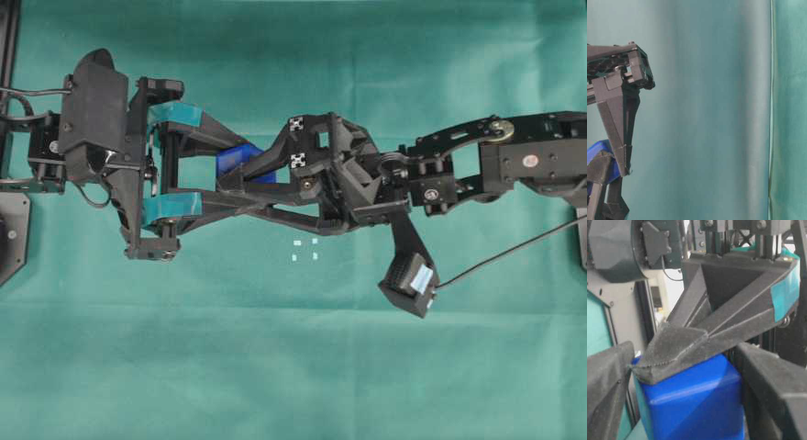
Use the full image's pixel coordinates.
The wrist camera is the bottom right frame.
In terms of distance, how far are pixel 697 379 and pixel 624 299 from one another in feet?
1.744

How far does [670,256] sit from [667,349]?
15.91 inches

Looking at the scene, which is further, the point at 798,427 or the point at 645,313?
the point at 645,313

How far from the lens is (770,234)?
6.96 inches

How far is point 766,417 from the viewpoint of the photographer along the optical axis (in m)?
0.123

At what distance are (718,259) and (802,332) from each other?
2.97 inches

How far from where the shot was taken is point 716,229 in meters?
0.191

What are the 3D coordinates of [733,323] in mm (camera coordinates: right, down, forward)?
(16, -3, 156)

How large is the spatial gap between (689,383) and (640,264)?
417mm

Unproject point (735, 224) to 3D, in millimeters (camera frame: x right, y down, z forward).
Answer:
(21, -57, 194)

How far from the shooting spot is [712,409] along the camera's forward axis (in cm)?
14.1

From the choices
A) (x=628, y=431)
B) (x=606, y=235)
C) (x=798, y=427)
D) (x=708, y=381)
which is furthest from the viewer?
(x=628, y=431)

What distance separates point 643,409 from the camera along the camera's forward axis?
0.483ft

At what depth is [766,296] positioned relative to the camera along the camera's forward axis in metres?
0.165

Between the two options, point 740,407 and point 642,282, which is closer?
point 740,407

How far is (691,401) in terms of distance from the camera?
13.7 cm

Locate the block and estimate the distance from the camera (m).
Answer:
(694,414), 0.139 m

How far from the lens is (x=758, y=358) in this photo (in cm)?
12.6
